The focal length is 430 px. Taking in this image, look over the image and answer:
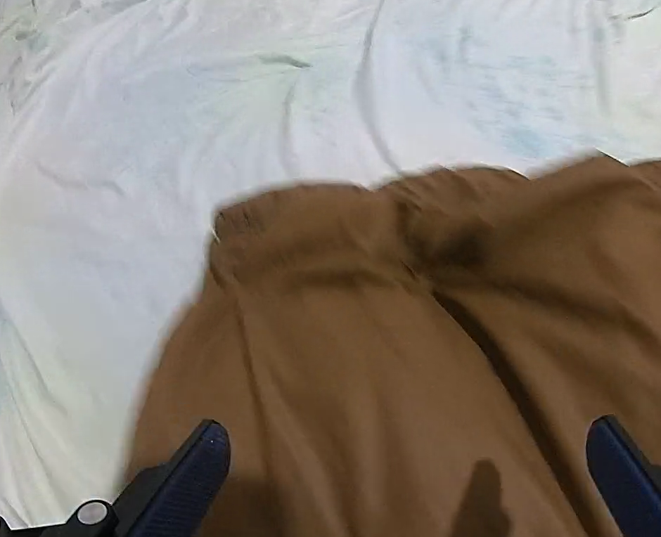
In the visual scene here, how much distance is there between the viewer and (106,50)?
518 millimetres

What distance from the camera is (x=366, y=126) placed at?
1.372 feet

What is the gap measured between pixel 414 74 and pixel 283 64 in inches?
6.09

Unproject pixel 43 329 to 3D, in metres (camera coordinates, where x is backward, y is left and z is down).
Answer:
(-0.337, 0.270, 0.048)

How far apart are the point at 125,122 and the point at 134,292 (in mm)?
223

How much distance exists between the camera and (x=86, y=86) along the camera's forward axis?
488 millimetres

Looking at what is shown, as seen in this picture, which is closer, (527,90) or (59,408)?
(59,408)

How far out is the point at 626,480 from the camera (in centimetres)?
7.0

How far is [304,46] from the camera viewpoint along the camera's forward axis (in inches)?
19.76

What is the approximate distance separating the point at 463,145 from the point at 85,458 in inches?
17.27

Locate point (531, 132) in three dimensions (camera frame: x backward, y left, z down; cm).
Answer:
(-41.4, -20.8, -15.0)

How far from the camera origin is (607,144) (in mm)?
412

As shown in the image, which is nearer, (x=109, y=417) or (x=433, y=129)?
(x=109, y=417)

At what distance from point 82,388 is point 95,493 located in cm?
8.6

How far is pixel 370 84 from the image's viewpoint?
1.481 feet

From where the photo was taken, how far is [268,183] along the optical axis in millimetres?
394

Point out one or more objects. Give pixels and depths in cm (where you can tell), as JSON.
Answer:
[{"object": "pale bed sheet", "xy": [195, 100], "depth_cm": 45.6}, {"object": "brown padded jacket", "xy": [475, 415]}]

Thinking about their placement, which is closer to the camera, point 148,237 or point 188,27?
point 148,237
